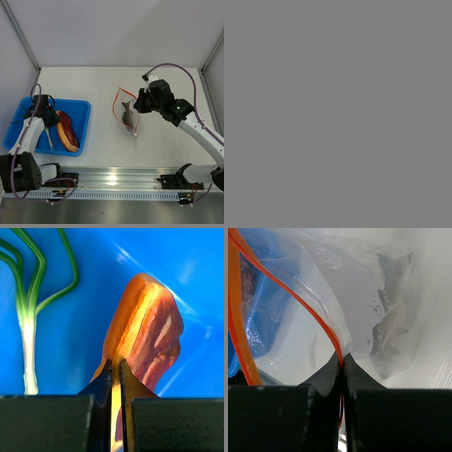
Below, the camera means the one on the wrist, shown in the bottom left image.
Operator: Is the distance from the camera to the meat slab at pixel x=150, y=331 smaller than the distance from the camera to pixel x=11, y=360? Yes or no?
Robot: yes
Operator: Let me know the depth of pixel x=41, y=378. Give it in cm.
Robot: Somewhere near 21.8 centimetres.
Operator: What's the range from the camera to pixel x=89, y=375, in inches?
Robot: 9.0 inches.
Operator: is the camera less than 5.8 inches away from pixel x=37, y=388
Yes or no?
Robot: no
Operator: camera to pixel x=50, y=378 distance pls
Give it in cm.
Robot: The depth is 22.0 centimetres.
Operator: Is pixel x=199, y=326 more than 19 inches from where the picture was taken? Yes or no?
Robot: no
